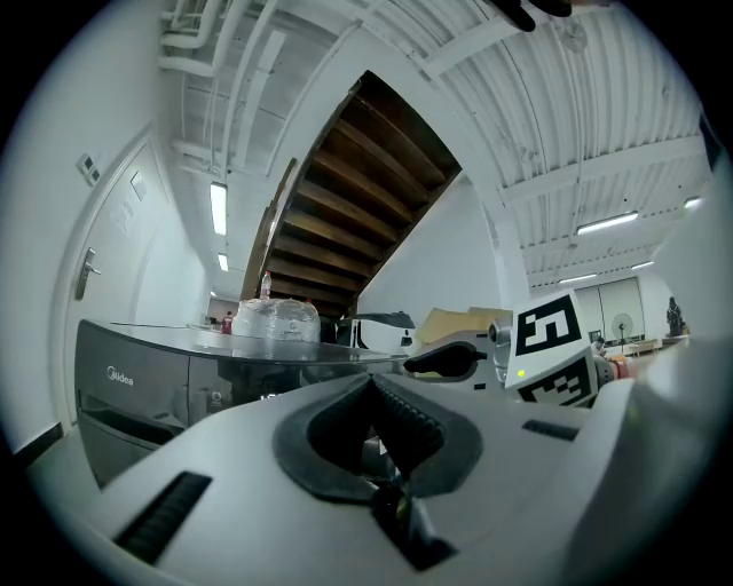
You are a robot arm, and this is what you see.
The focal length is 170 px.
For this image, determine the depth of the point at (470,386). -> 0.15 meters
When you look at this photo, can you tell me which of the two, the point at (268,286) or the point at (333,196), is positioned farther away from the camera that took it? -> the point at (333,196)
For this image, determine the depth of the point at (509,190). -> 1.60 meters
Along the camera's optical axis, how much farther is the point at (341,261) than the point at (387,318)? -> 0.55 meters
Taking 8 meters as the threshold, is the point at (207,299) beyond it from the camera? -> no
